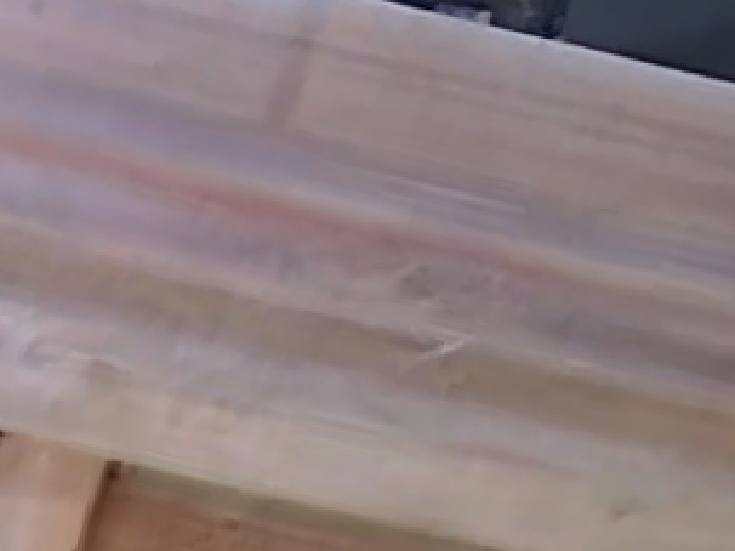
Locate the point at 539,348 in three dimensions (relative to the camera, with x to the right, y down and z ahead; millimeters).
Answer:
(66, 28, 545)

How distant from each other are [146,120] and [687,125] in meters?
0.22

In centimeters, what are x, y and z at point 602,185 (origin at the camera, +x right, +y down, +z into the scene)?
(9.4, -3.6, 57.0)

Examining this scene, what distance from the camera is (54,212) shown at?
0.56 meters

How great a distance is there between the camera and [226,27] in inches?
23.14

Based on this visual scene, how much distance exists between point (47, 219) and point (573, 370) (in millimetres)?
213

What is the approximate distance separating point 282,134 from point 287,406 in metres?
0.11

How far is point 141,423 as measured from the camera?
1.760 ft

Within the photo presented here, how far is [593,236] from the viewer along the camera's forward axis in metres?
0.56

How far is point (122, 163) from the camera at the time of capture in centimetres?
56.7

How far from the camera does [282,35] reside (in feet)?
1.92

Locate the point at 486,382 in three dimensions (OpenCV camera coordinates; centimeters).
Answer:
(4.5, 4.1, 54.2)

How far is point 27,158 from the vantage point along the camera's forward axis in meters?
0.57

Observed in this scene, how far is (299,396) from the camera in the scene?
0.54 m

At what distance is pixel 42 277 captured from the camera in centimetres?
55.0

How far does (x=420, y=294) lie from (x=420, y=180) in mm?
49

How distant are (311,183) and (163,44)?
8.6 cm

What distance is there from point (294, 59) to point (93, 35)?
84 mm

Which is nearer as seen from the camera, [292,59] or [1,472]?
[1,472]
